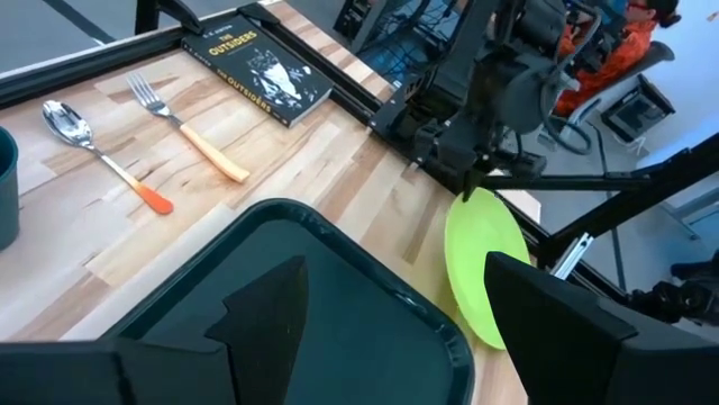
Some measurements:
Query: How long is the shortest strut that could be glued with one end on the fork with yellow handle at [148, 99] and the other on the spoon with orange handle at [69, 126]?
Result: 3 in
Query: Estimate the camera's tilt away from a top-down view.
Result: 46°
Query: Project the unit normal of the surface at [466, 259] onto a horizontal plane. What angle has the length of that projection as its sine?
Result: 21°
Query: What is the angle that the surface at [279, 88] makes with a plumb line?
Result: 88°
